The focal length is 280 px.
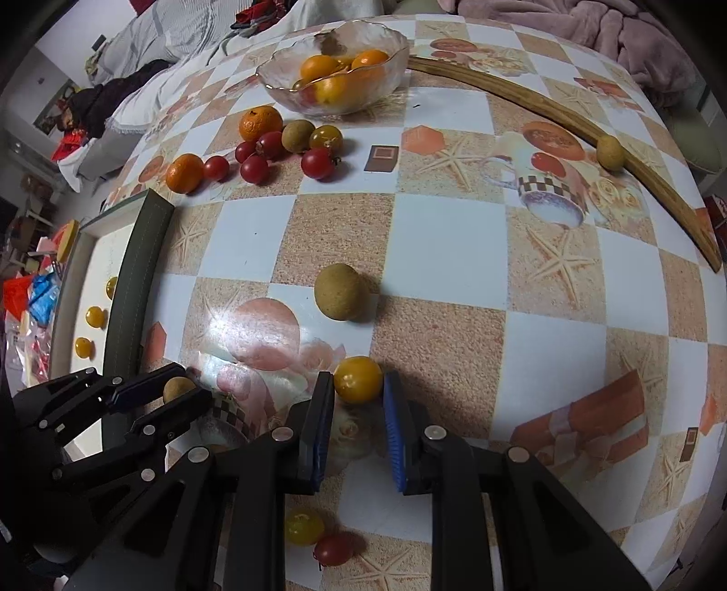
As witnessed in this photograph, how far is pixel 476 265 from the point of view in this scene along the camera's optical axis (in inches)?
5.31

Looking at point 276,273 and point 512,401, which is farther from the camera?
point 276,273

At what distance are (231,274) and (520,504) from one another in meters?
0.188

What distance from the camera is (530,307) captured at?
12.3cm

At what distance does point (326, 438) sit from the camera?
0.092 metres

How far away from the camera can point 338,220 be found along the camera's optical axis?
16.0 cm

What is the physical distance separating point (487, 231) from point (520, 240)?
2.0 cm

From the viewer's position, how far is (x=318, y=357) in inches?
5.63

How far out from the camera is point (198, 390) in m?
0.137

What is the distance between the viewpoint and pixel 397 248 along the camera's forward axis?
147 millimetres

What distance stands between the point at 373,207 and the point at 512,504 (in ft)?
0.512

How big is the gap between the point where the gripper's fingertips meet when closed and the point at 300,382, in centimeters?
3.4

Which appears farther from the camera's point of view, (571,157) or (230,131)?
(230,131)

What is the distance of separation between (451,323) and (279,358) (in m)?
0.093

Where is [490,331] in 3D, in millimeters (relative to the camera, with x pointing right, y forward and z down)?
(66, 126, 10)

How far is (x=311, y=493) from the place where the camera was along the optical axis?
2.60 inches

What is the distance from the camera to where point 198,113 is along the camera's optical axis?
0.849 ft

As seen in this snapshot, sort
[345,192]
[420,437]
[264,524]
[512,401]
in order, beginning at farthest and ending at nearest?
1. [345,192]
2. [512,401]
3. [420,437]
4. [264,524]

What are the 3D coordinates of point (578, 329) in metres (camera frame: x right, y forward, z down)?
(0.117, 0.113, 0.010)

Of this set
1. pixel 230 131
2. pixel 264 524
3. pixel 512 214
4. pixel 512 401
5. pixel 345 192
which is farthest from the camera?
pixel 230 131

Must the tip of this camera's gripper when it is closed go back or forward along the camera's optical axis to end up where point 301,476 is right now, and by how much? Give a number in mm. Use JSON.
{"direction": "back", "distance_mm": 63}

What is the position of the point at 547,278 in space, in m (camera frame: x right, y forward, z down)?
(0.102, 0.124, -0.017)

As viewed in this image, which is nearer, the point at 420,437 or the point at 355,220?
the point at 420,437

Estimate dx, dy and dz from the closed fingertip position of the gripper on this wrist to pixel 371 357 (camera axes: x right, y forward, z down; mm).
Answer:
(6, 8, -13)

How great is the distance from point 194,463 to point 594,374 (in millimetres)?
177

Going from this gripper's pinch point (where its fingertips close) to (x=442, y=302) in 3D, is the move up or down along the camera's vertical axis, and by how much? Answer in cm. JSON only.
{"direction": "up", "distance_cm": 4.0}

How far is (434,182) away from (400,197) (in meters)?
0.024
